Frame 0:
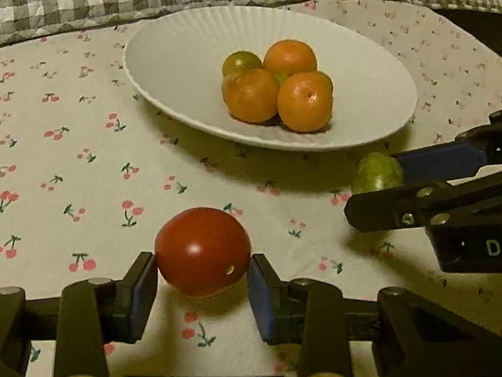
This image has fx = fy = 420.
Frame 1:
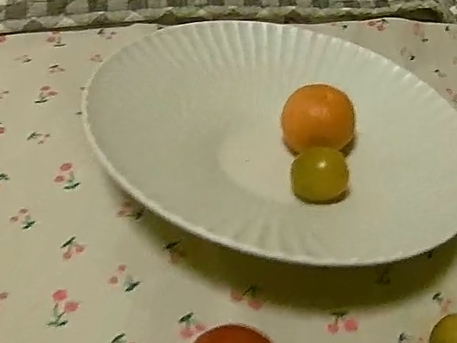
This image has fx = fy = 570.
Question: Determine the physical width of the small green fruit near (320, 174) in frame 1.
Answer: 29 mm

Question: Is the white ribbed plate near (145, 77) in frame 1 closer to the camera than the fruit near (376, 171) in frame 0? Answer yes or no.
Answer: no

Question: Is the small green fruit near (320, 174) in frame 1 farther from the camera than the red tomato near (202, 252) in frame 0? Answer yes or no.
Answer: yes

